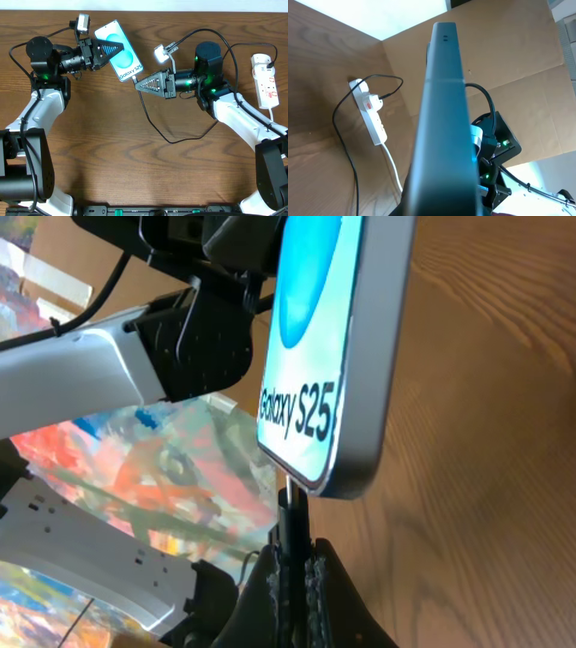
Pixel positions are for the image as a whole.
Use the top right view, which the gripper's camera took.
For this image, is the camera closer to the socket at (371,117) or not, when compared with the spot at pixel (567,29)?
yes
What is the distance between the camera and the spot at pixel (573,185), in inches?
134.3 inches
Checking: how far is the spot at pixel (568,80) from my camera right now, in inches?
33.4 inches
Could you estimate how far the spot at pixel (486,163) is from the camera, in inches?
11.0 inches
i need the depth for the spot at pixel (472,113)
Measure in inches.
37.7 inches
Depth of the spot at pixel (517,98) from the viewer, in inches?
35.7 inches
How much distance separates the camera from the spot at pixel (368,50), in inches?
31.9 inches
